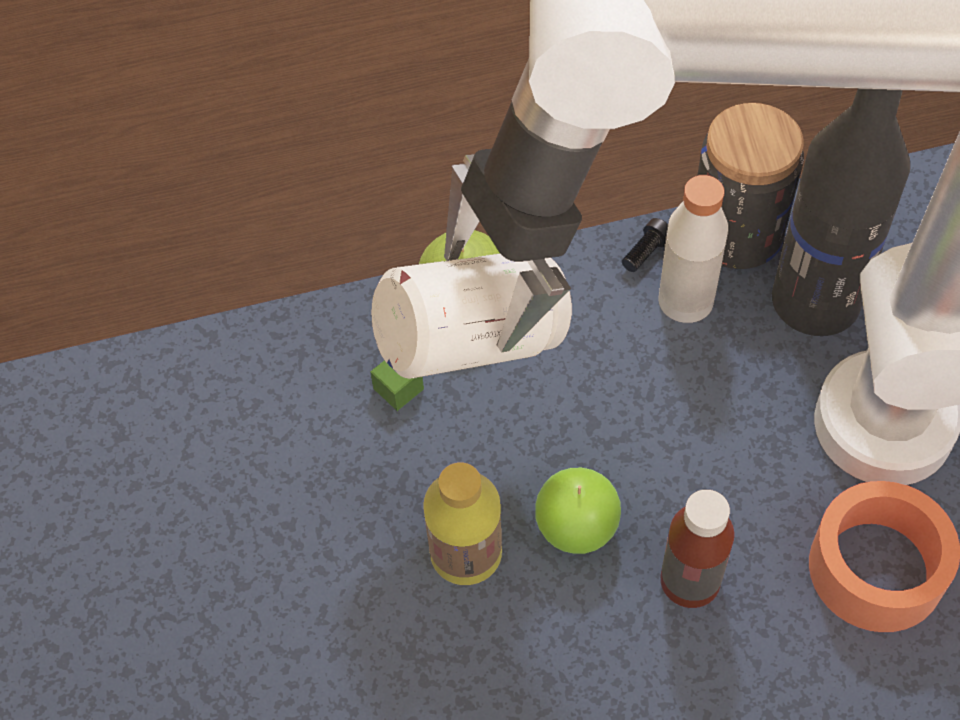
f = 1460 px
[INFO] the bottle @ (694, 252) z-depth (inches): 45.3
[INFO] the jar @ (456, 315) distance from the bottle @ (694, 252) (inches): 9.7
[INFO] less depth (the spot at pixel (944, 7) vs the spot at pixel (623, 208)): spot at pixel (944, 7)
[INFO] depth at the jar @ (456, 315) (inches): 39.2
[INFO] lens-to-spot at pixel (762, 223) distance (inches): 47.3
